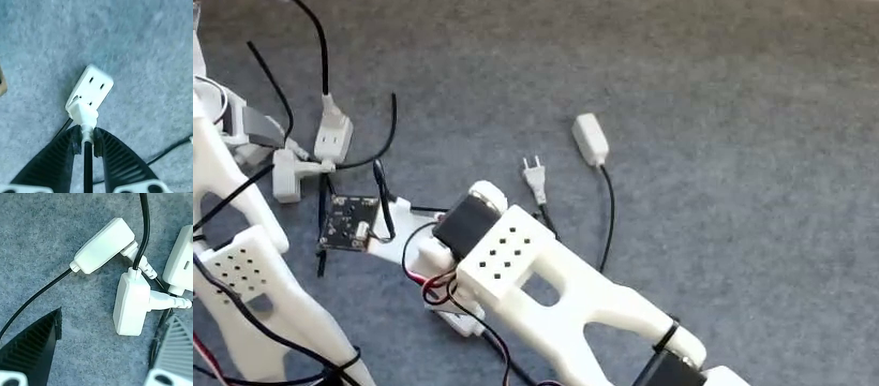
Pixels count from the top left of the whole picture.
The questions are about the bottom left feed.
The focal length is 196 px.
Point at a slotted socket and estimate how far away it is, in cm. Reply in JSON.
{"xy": [189, 259], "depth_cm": 15.7}
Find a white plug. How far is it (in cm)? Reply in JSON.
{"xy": [104, 246], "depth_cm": 15.6}
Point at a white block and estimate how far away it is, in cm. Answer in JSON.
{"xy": [131, 303], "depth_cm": 15.8}
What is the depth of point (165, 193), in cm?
17.1
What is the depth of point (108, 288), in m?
0.20
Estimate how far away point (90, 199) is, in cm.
17.9
